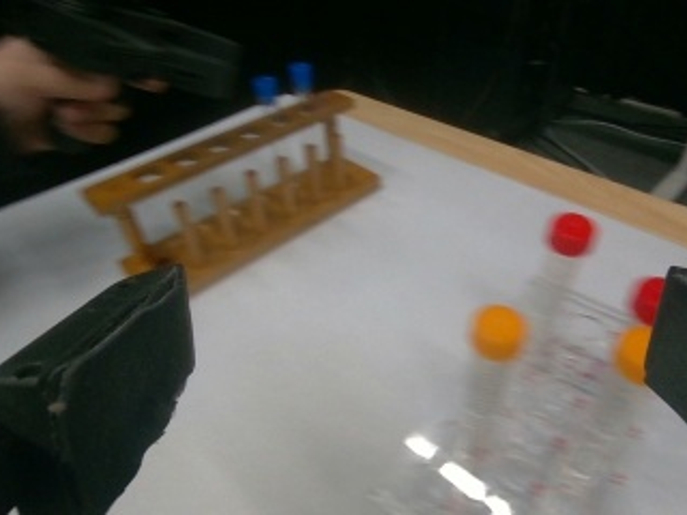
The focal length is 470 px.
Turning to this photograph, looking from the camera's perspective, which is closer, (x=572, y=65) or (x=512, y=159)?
(x=512, y=159)

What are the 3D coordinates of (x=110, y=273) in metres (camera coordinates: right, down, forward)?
(-0.194, 0.014, 0.400)

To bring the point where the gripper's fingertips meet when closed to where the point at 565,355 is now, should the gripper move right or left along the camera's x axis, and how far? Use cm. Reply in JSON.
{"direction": "right", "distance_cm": 11.1}

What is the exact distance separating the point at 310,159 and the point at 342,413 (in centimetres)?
21.4

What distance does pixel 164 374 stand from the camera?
0.257 feet

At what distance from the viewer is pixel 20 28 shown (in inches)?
11.33

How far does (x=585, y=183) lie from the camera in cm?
49.0

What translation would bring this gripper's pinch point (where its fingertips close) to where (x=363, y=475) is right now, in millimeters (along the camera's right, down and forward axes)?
(-4, 113, 146)

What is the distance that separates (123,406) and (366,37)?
171.3cm

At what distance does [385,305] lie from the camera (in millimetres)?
352

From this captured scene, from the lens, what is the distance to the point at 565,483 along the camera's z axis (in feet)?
0.726

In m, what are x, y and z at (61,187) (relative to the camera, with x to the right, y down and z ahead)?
(-0.299, -0.074, 0.511)

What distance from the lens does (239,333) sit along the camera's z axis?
13.44 inches

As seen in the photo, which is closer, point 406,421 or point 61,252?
point 406,421

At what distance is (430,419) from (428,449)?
0.019 metres

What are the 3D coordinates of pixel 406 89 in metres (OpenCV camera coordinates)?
(0.222, -0.584, 1.603)

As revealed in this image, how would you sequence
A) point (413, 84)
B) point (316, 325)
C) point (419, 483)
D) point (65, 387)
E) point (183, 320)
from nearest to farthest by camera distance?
1. point (65, 387)
2. point (183, 320)
3. point (419, 483)
4. point (316, 325)
5. point (413, 84)

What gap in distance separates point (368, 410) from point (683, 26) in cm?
212.4

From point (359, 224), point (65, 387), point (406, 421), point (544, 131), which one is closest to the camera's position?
point (65, 387)

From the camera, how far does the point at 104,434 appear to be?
64 mm

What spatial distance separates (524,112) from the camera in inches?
64.85

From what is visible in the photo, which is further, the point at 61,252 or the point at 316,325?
the point at 61,252

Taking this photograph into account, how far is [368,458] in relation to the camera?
10.41 inches

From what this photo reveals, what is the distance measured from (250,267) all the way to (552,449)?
260mm

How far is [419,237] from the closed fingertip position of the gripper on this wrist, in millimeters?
304

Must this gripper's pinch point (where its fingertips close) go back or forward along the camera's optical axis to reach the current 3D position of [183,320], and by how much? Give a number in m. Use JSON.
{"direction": "back", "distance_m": 0.028}

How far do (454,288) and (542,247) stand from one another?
0.093 meters
